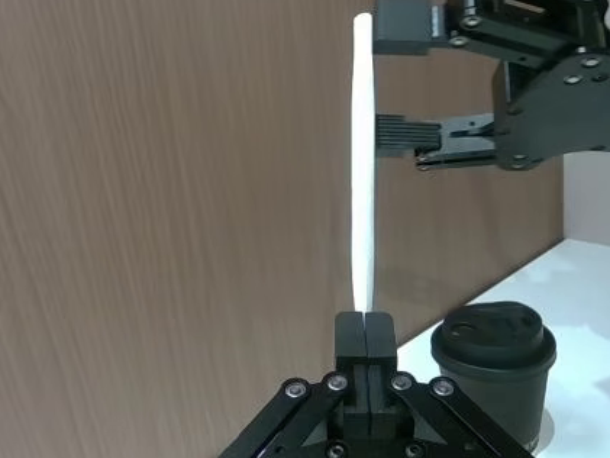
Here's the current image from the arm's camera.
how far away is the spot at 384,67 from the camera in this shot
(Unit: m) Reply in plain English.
From the lens, the spot at 384,67 is about 0.52 meters away.
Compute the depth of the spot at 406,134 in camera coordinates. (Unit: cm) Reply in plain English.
The depth of the spot at 406,134 is 24 centimeters.
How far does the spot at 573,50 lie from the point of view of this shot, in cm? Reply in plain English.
The spot at 573,50 is at a depth of 17 centimeters.
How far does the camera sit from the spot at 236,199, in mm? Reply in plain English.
The spot at 236,199 appears at a camera distance of 448 millimeters.
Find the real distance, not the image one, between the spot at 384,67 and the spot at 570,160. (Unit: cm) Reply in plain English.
The spot at 384,67 and the spot at 570,160 are 39 centimeters apart.
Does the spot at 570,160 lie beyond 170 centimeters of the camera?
no
